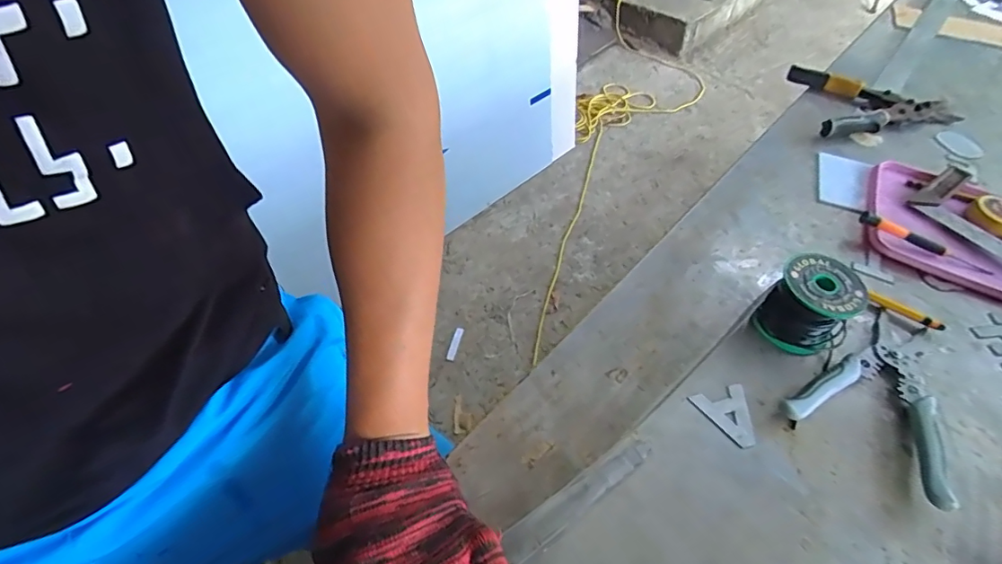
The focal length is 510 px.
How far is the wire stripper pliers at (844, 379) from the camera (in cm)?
44.8
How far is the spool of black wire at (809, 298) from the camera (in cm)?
47.1
